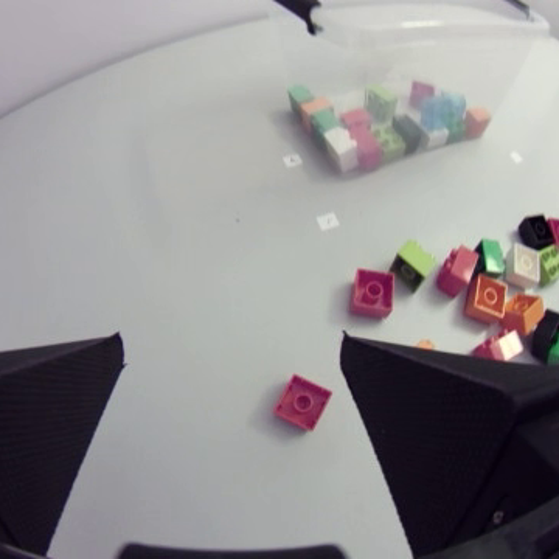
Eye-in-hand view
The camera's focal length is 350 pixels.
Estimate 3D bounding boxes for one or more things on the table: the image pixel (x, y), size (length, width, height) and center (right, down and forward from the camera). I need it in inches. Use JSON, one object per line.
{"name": "orange toy block", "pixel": [486, 298], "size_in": [1.6, 1.4, 0.9], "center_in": [7.1, 0.9, 10.7]}

